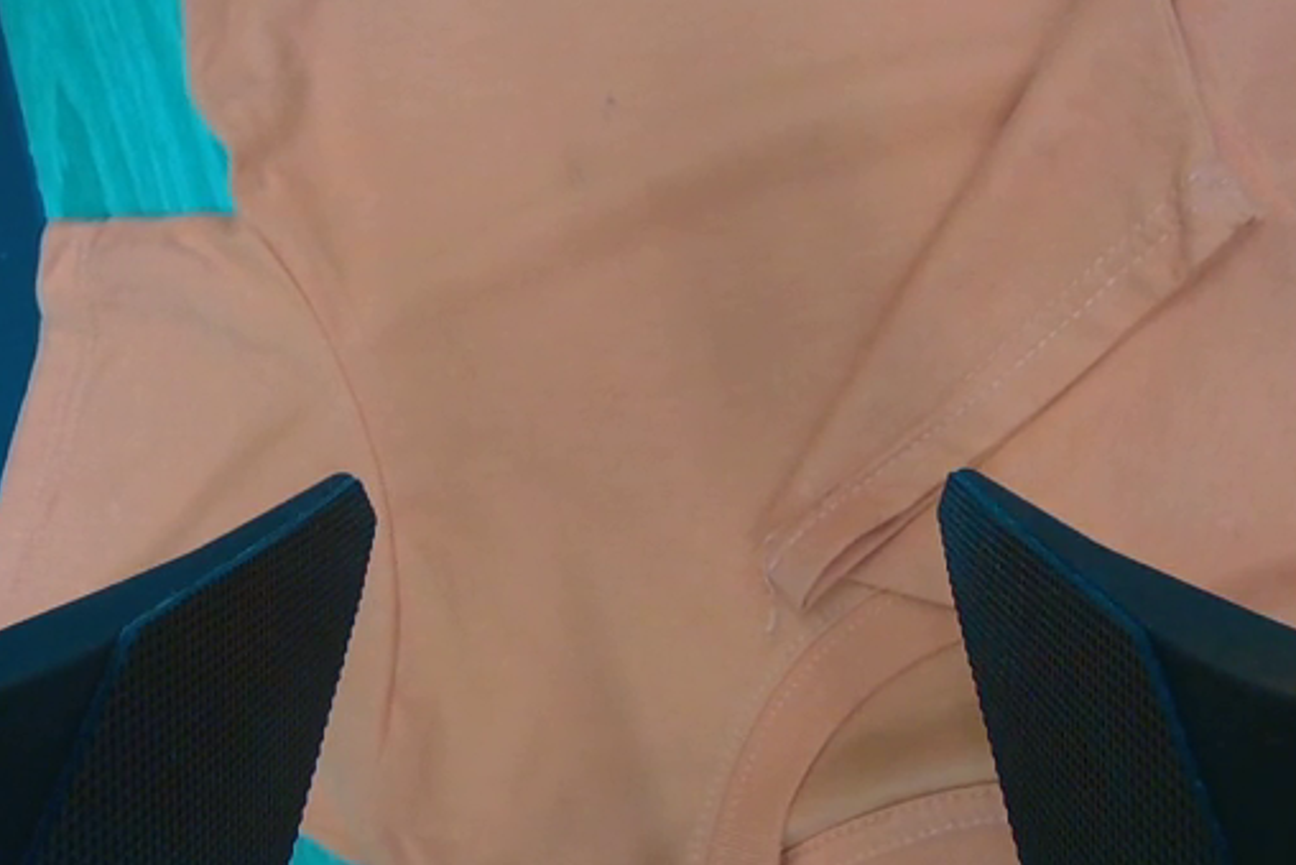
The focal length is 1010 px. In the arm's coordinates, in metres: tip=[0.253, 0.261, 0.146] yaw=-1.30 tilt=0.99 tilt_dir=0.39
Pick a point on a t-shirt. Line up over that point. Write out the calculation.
T-shirt: pixel (764, 141)
Spot straight below the gripper: (758, 487)
Error right in the image ≈ 0.003 m
Error up in the image ≈ 0.095 m
Image right, in the arm's axes = (cos(yaw), sin(yaw)) = (cos(-1.30), sin(-1.30)) = (0.267, -0.964)
Image up, in the arm's axes = (-sin(yaw), cos(yaw)) = (0.964, 0.267)
Move = error right * image right + error up * image up = 0.003 * (0.267, -0.964) + 0.095 * (0.964, 0.267) = (0.092, 0.022) m
New position = tip + move = (0.253, 0.261) + (0.092, 0.022) = (0.345, 0.283) m
Length of the move = sqrt(0.092^2 + 0.022^2) = 0.095 m
Lined up to begin with (within 0.02 m)? 0.095 >= 0.02, so no
